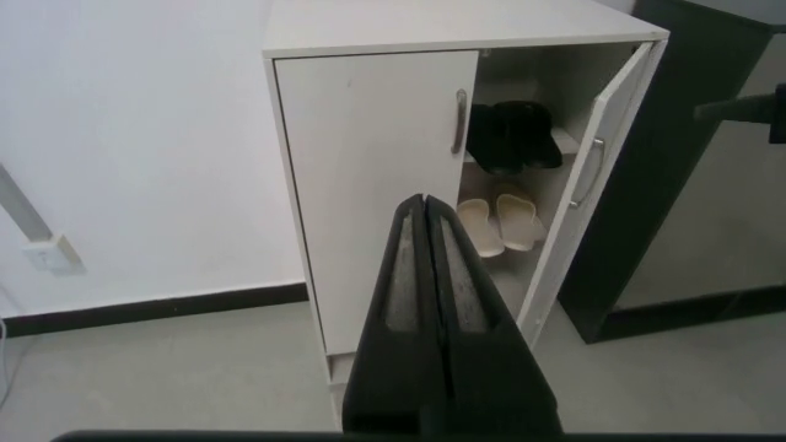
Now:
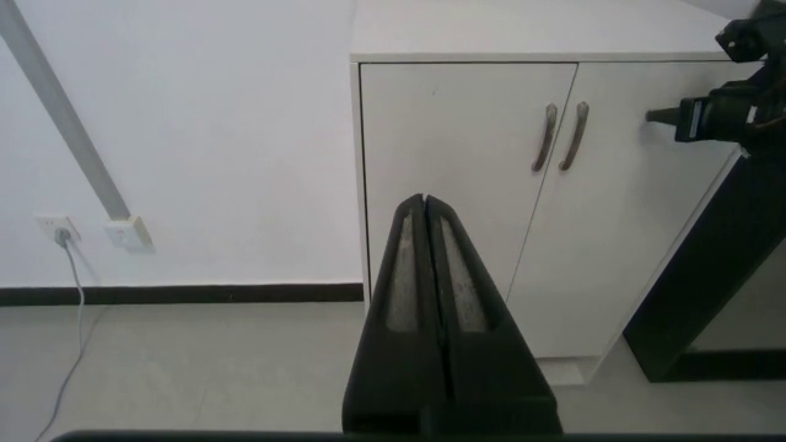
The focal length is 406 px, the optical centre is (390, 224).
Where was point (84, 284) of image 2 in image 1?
[5, 315]
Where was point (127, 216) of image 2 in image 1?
[48, 236]
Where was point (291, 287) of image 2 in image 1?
[238, 294]
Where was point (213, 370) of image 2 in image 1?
[161, 387]
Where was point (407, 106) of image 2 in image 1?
[324, 99]
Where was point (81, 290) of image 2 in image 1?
[3, 322]
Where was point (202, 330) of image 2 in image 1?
[146, 348]
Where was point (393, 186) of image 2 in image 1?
[323, 182]
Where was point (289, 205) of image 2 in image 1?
[226, 210]
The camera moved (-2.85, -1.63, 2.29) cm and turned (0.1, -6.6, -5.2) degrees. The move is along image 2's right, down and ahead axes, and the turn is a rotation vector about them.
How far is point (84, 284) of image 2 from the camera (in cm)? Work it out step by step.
Same point in image 1: (5, 315)
Lens distortion: small
Corrected for the turn = (5, 315) rotated by (-0.1, 6.6, 5.2) degrees = (79, 277)
Shift in y = 277 − 284 = -7 px, too small to triangulate
Depth by eye ≈ 110.1 cm
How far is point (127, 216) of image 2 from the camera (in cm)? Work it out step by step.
Same point in image 1: (48, 236)
Lens distortion: small
Corrected for the turn = (48, 236) rotated by (-0.1, 6.6, 5.2) degrees = (121, 209)
Shift in y = 209 − 216 = -7 px, too small to triangulate
Depth by eye ≈ 94.0 cm
